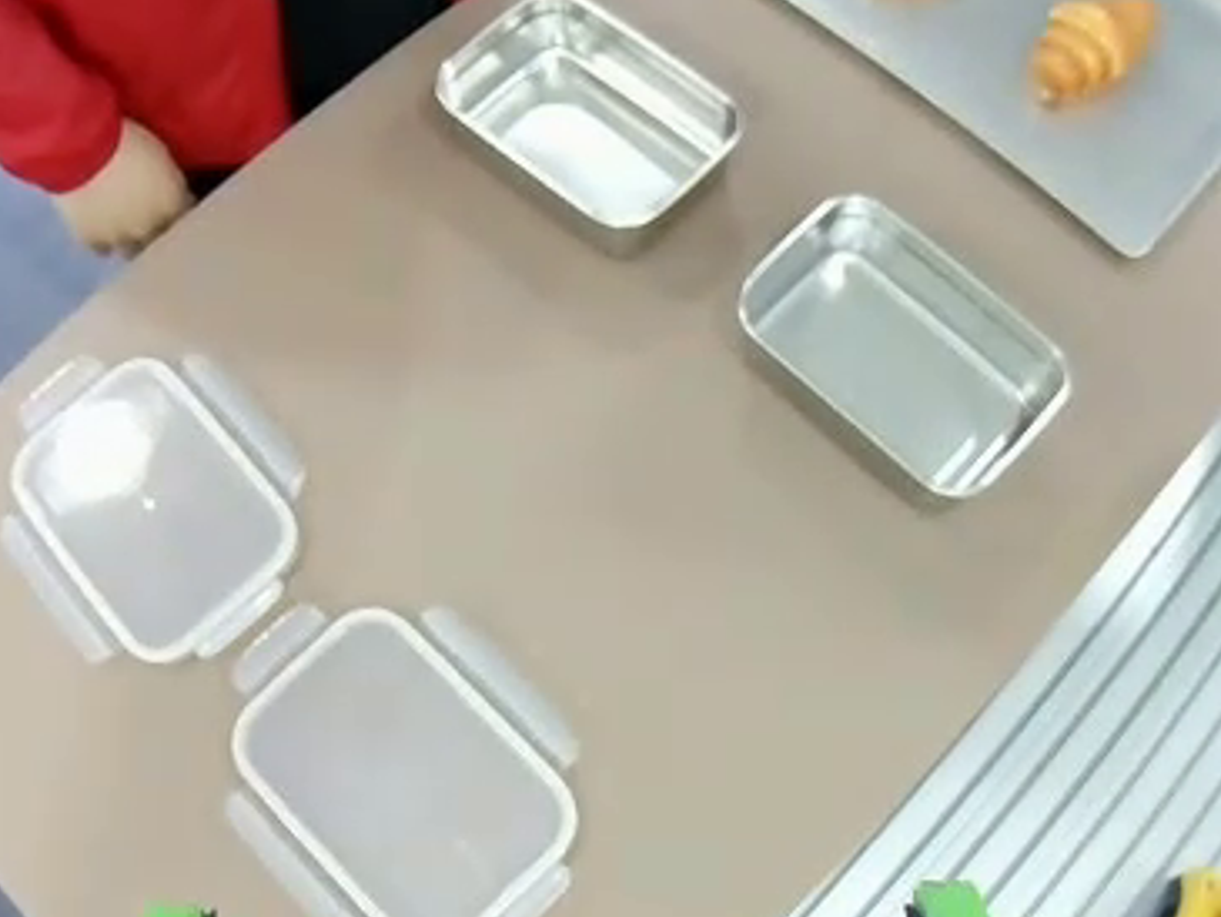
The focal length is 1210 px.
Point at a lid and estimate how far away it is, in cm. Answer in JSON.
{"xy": [158, 520], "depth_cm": 72.4}
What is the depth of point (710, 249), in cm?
76.4
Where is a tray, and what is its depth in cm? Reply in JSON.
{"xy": [1125, 162], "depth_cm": 77.5}
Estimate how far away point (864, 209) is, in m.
0.710
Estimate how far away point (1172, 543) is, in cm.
84.7
